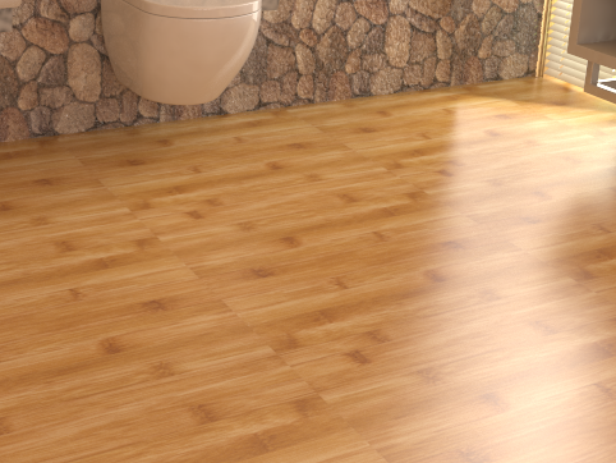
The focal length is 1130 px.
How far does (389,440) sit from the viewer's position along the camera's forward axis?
2134 millimetres

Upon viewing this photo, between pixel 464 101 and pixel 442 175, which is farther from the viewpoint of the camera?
pixel 464 101

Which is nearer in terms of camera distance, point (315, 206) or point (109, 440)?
point (109, 440)

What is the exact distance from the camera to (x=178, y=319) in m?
2.52

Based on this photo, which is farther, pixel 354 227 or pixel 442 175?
pixel 442 175

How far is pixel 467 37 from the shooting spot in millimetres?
4252

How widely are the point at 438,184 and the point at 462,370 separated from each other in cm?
107

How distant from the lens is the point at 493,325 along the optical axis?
257 centimetres

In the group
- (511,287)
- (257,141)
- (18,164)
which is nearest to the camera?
(511,287)

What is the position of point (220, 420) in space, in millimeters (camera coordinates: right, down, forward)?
(-166, 354, 2164)

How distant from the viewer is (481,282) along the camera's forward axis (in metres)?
2.77

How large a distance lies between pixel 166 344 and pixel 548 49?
2.58 meters

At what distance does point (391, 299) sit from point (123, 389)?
2.34 feet

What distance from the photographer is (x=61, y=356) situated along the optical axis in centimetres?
235

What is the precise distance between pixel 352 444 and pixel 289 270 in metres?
0.74

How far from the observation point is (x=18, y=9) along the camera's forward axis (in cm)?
336

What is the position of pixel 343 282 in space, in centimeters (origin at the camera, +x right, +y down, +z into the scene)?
(8, 12, 273)

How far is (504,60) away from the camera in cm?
438

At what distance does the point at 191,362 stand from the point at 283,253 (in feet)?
1.91

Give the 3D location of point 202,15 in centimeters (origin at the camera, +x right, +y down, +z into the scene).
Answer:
(-29, -60, 312)

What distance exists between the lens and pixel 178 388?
2260mm

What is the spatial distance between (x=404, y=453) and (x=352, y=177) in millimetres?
1407

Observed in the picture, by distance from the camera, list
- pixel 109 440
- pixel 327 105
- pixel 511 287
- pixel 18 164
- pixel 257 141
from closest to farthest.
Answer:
pixel 109 440 < pixel 511 287 < pixel 18 164 < pixel 257 141 < pixel 327 105
